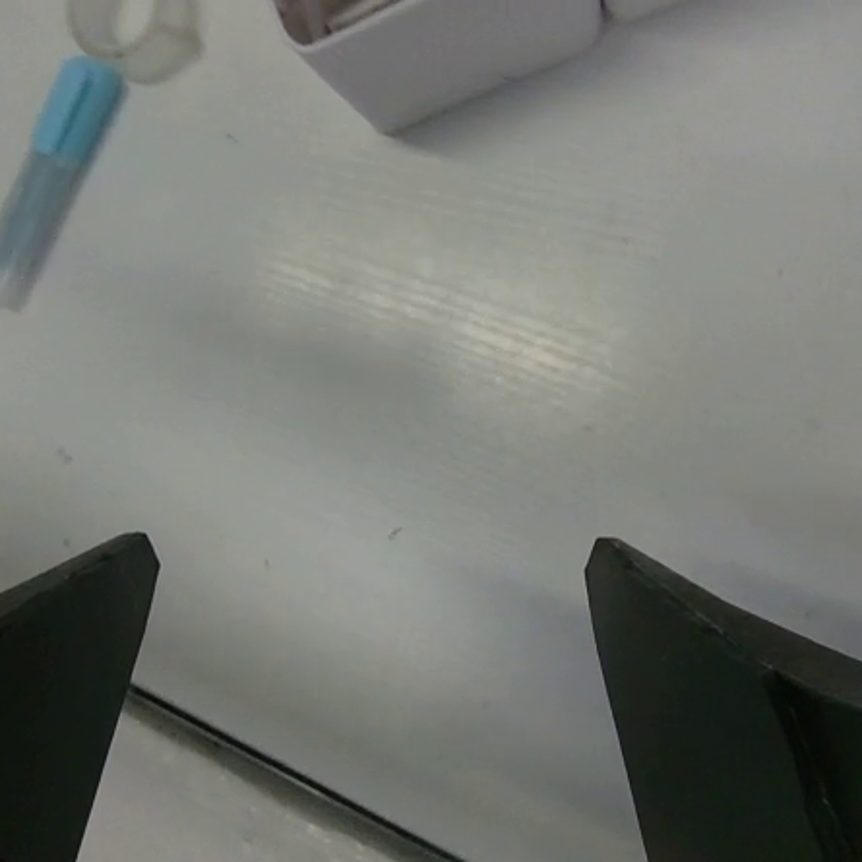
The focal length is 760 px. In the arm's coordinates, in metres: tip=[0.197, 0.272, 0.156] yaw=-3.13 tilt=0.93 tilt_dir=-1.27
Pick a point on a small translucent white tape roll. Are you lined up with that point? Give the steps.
Small translucent white tape roll: pixel (150, 53)
Going straight down, the gripper lands at: (522, 514)
Error right in the image ≈ -0.161 m
Error up in the image ≈ 0.198 m
Image right, in the arm's axes = (cos(yaw), sin(yaw)) = (cos(-3.13), sin(-3.13)) = (-1.000, -0.012)
Image up, in the arm's axes = (-sin(yaw), cos(yaw)) = (0.012, -1.000)
Move = error right * image right + error up * image up = -0.161 * (-1.000, -0.012) + 0.198 * (0.012, -1.000) = (0.163, -0.196) m
Goal = tip + move = (0.197, 0.272) + (0.163, -0.196) = (0.360, 0.076) m
Distance to move = sqrt(0.163^2 + (-0.196)^2) = 0.255 m
Lined up (within 0.02 m)? 0.255 >= 0.02, so no
